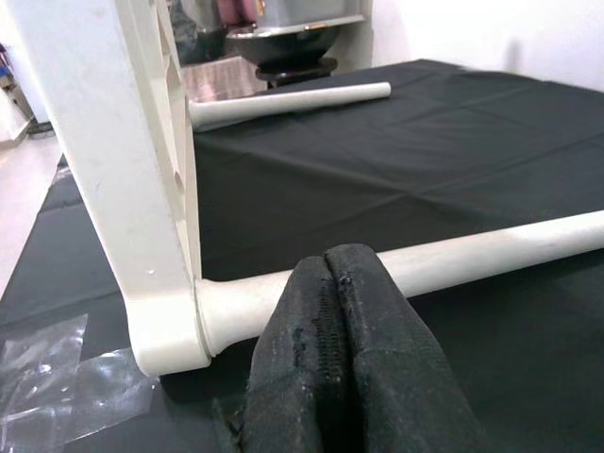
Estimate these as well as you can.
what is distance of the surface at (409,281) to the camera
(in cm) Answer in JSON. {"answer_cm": 23.0}
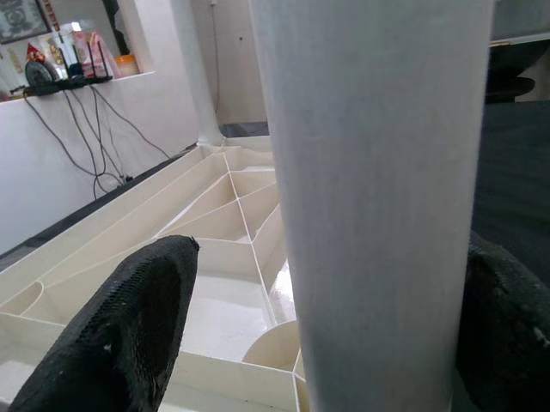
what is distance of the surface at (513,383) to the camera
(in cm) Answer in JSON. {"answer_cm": 6.3}
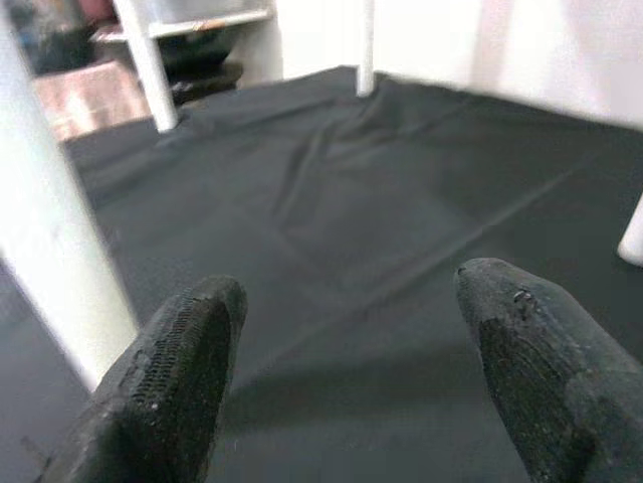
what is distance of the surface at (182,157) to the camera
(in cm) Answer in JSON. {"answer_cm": 49.1}
